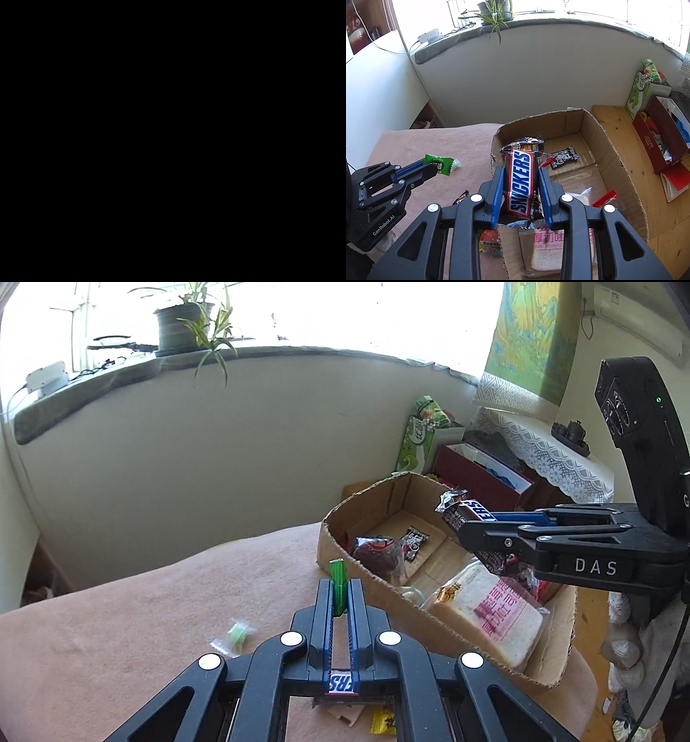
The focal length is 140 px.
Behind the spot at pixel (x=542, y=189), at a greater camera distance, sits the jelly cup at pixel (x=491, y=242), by 2.8 inches.
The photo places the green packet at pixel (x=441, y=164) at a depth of 6.0 inches.
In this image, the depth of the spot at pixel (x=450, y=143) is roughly 12.7 inches.
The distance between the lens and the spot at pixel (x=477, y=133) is 12.7 inches.
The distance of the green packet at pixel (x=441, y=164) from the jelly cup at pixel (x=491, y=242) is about 5.1 inches.
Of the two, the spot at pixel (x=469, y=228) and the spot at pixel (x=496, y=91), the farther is the spot at pixel (x=496, y=91).
